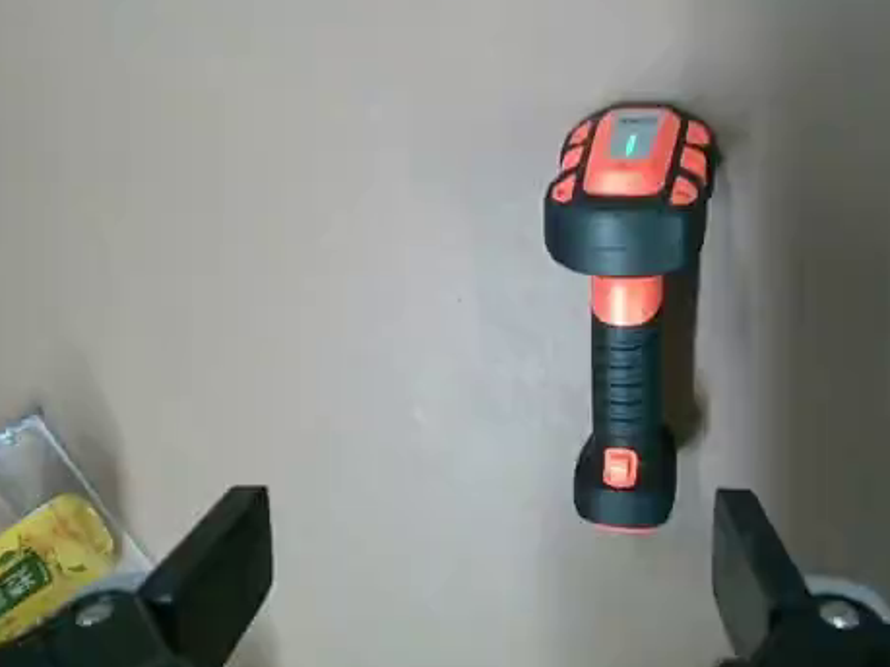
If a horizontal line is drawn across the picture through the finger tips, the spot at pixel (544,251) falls above it.
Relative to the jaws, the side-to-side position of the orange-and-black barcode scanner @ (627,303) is 4.5 cm right.
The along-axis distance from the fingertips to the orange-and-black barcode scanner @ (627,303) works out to 17.8 cm.
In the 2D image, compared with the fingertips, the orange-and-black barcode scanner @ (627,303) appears higher.
